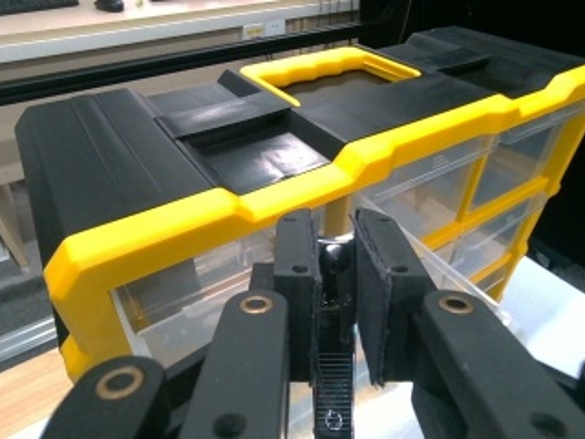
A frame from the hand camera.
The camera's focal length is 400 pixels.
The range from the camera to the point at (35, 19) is 1177 millimetres.
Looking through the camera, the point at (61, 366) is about 463 millimetres away.
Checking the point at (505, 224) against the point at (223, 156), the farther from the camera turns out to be the point at (505, 224).
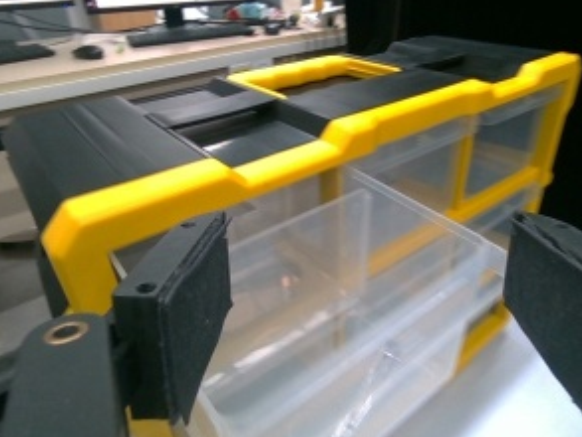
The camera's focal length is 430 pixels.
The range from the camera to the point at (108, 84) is 1267 millimetres.
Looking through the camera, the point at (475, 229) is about 346 millimetres away.
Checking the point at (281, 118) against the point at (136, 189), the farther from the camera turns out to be the point at (281, 118).
